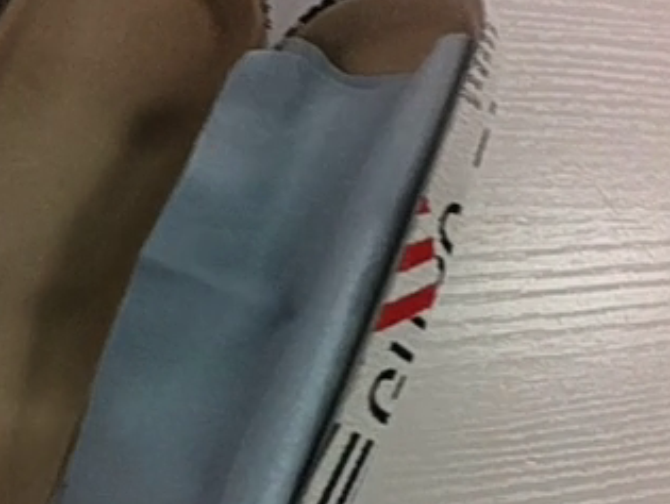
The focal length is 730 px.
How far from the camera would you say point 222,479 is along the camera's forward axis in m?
0.113

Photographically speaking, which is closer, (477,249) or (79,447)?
(79,447)

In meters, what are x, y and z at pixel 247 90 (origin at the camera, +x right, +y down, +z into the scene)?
(-0.018, -0.034, 0.148)

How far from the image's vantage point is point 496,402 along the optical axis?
0.161 metres

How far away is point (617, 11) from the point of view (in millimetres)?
185

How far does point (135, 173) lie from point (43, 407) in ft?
0.178

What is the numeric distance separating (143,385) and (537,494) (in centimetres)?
9.3

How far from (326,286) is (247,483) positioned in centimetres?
3.4

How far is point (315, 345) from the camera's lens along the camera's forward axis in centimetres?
11.4

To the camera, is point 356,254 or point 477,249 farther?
point 477,249

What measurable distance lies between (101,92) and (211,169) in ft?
0.094

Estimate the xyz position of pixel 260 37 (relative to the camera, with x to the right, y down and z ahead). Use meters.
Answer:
(-0.016, -0.050, 0.162)

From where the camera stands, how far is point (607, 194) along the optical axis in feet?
0.570

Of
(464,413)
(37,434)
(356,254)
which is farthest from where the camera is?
(464,413)

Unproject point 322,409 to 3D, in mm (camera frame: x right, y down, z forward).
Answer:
(-2, 24, 111)

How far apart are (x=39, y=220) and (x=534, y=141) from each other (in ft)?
0.383

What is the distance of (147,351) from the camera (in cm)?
13.3

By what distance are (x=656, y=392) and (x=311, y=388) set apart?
0.100m

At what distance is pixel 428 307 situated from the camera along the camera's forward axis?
0.117 m

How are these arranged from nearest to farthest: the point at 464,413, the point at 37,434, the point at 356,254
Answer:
the point at 356,254, the point at 37,434, the point at 464,413

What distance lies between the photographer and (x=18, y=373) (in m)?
0.136

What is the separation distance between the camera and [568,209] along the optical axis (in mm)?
172
